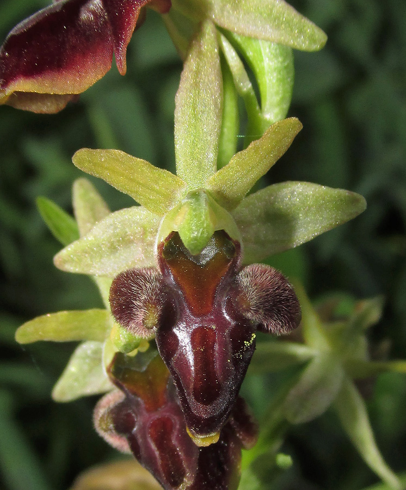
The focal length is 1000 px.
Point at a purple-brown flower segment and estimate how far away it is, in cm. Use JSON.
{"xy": [204, 322], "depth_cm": 5.5}
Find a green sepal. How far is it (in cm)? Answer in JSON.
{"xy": [199, 111], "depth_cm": 5.9}
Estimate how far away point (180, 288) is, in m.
0.056
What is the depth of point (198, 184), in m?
0.058
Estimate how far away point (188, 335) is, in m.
0.054
